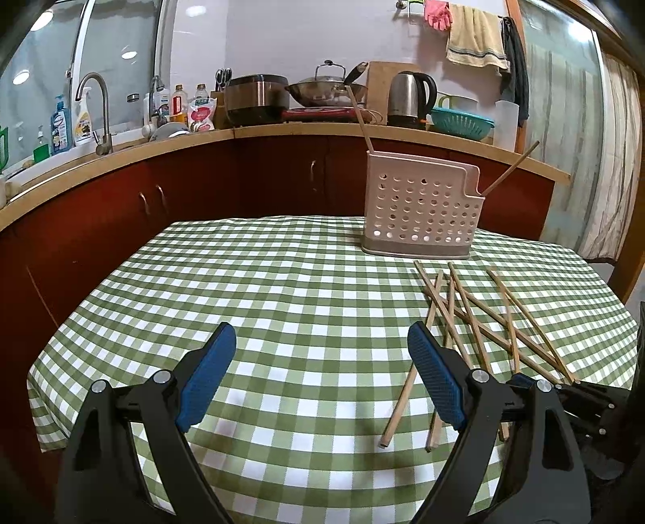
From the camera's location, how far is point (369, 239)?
36.3 cm

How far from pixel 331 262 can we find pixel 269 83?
88.7 cm

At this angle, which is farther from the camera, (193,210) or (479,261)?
(193,210)

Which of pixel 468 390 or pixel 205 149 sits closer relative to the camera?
pixel 468 390

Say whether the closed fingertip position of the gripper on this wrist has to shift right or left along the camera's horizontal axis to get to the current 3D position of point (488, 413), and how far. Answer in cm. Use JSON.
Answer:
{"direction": "right", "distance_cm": 5.2}

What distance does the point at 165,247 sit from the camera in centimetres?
38.7

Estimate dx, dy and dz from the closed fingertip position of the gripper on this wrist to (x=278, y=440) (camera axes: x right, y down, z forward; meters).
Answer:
(-0.031, 0.093, 0.010)

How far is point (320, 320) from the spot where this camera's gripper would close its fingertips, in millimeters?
122

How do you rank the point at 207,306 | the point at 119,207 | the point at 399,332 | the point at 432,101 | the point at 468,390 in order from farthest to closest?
the point at 432,101 > the point at 119,207 > the point at 207,306 > the point at 399,332 > the point at 468,390

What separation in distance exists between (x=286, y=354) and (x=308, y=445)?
0.09 meters

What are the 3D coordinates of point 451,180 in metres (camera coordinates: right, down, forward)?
(0.175, -0.109, 0.295)

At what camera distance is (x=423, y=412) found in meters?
0.16

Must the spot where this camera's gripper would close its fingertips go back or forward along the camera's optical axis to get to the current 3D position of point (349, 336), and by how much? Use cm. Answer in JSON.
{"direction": "forward", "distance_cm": 10.1}

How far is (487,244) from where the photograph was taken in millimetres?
411

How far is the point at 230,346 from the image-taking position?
10.9 cm

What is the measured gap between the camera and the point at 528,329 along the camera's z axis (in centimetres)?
21.8

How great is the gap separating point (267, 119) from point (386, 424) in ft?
3.43

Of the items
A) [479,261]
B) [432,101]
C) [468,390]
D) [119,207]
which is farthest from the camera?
[432,101]

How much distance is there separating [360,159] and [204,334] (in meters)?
0.64

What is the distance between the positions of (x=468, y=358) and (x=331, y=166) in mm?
666

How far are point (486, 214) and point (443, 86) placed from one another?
74.8 cm

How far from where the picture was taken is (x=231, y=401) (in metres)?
0.17

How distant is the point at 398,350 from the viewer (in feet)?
0.70

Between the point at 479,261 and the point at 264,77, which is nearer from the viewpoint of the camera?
the point at 479,261

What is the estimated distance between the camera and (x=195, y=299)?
0.887 ft

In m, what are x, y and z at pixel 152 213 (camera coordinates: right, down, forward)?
(-0.468, -0.128, 0.556)

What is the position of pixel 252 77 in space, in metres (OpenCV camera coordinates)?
(-0.280, -0.726, 0.763)
